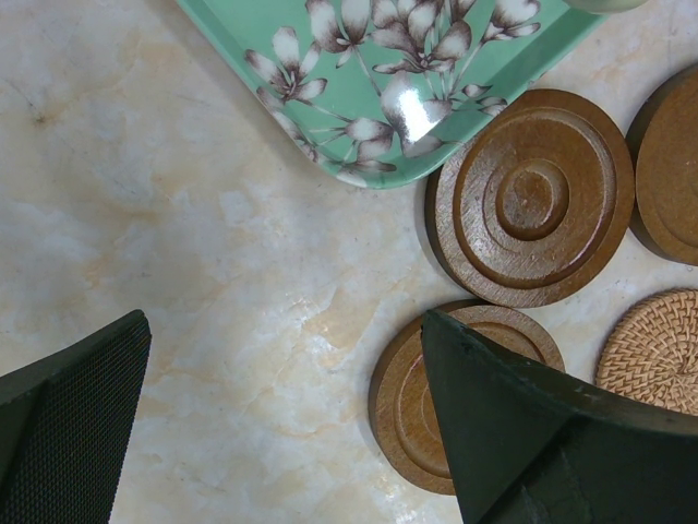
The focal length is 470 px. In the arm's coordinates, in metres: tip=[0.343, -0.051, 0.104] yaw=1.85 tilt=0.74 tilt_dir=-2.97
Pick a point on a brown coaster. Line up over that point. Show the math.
Brown coaster: pixel (529, 199)
Going straight down, the gripper lands at: (267, 277)
Offset right in the image ≈ 0.134 m
Offset up in the image ≈ 0.039 m
Image right, in the arm's axes = (cos(yaw), sin(yaw)) = (cos(1.85), sin(1.85)) = (-0.276, 0.961)
Image up, in the arm's axes = (-sin(yaw), cos(yaw)) = (-0.961, -0.276)
Move = offset right × image right + offset up × image up = 0.134 × (-0.276, 0.961) + 0.039 × (-0.961, -0.276) = (-0.074, 0.118) m
New position = tip + move = (0.343, -0.051) + (-0.074, 0.118) = (0.269, 0.067) m
Distance to move = √((-0.074)² + 0.118²) = 0.139 m
Already lined up (within 0.02 m)? 0.139 ≥ 0.02, so no
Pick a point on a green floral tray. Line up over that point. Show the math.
Green floral tray: pixel (381, 76)
Going straight down, the gripper lands at: (267, 277)
Offset right in the image ≈ 0.053 m
Offset up in the image ≈ 0.095 m
Image right, in the arm's axes = (cos(yaw), sin(yaw)) = (cos(1.85), sin(1.85)) = (-0.276, 0.961)
Image up, in the arm's axes = (-sin(yaw), cos(yaw)) = (-0.961, -0.276)
Move = offset right × image right + offset up × image up = 0.053 × (-0.276, 0.961) + 0.095 × (-0.961, -0.276) = (-0.106, 0.025) m
New position = tip + move = (0.343, -0.051) + (-0.106, 0.025) = (0.237, -0.026) m
Distance to move = √((-0.106)² + 0.025²) = 0.109 m
Already lined up (within 0.02 m)? 0.109 ≥ 0.02, so no
